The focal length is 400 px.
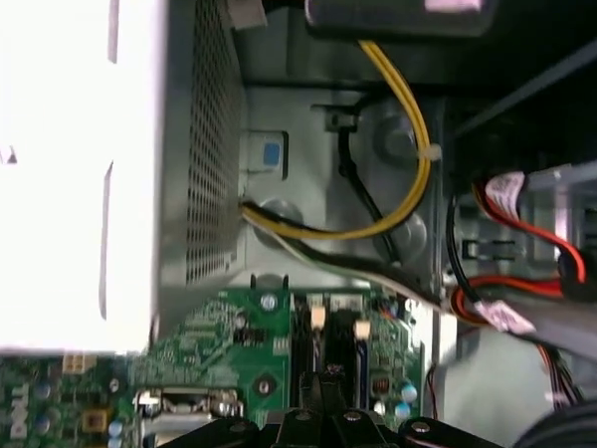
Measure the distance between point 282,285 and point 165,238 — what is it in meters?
0.150

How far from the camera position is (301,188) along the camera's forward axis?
0.215 meters

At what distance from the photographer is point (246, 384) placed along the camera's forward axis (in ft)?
0.651

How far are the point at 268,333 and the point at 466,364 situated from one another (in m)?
0.114

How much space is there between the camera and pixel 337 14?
65 mm

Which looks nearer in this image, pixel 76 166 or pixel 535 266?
pixel 76 166

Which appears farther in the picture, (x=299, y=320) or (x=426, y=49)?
(x=299, y=320)

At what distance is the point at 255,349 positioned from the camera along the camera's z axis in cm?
19.9

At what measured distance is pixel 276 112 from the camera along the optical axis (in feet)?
0.709

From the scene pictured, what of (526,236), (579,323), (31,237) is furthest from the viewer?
(526,236)

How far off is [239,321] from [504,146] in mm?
144

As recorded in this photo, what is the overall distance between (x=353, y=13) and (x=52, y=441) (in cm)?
23.3

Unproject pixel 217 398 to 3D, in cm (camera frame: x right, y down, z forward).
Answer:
(-4.1, 8.8, 19.5)

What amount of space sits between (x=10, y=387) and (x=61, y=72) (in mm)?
202

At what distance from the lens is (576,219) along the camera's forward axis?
21.6 centimetres

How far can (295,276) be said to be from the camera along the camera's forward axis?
21.2 centimetres

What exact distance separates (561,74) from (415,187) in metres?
0.059

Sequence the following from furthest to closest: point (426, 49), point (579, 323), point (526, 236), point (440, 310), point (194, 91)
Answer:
point (526, 236)
point (440, 310)
point (426, 49)
point (579, 323)
point (194, 91)

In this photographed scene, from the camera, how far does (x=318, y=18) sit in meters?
0.065

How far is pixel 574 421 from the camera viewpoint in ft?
0.491

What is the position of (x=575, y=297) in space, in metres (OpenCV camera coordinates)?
(0.093, 0.025, 0.131)

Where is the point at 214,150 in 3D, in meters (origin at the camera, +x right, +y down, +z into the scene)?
(-0.023, -0.020, 0.110)

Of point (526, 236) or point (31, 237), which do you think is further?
point (526, 236)
